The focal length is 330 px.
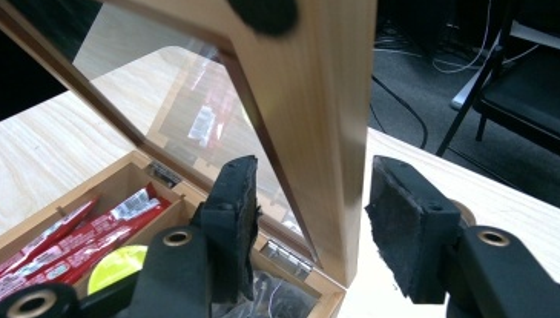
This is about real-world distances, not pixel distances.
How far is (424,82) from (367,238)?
161.5 cm

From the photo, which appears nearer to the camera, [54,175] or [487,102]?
[54,175]

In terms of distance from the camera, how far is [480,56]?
180.2 cm

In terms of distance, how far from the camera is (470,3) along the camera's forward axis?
5.801 ft

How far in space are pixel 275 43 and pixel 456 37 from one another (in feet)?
7.405

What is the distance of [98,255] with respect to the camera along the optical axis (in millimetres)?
243

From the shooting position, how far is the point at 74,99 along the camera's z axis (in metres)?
0.499

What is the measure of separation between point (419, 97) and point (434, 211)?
5.652ft

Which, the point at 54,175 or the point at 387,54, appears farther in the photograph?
the point at 387,54

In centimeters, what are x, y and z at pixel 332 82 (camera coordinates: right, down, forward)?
(0.8, -1.2, 5.1)

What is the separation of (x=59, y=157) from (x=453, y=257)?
1.520 ft

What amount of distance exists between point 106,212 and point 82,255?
0.146 ft

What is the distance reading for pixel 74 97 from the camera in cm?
50.1

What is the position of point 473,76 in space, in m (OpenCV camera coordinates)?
(1.037, -0.444, 1.761)

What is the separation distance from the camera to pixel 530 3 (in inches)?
31.06

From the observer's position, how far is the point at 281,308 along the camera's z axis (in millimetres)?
226

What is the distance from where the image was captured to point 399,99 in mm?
1611

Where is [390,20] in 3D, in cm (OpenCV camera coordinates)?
(69.2, -86.4, 206.8)

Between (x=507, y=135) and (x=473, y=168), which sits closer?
(x=473, y=168)

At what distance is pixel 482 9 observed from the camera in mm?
1736

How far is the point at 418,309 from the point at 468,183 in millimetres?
183

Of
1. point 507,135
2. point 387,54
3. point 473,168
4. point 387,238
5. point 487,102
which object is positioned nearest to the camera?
point 387,238

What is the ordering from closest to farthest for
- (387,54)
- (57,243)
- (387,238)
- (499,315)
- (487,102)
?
(499,315) → (387,238) → (57,243) → (487,102) → (387,54)
